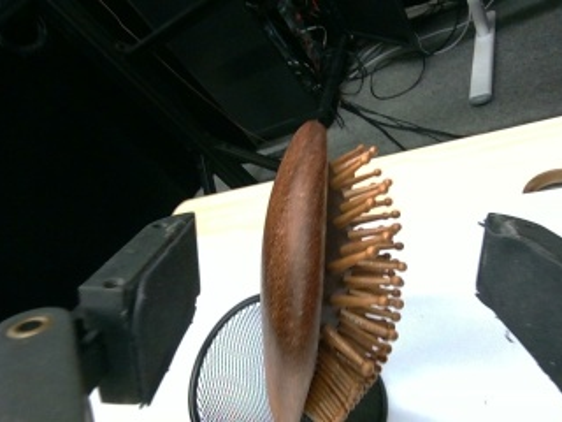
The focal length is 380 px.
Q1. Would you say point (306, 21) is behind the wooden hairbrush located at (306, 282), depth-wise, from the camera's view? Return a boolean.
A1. True

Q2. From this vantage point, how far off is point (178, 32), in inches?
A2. 47.6 in.

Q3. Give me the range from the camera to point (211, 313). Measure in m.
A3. 0.419 m.

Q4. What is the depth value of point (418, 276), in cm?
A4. 29.2 cm.

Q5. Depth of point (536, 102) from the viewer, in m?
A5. 1.089 m.

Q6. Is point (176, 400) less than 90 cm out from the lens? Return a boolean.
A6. True

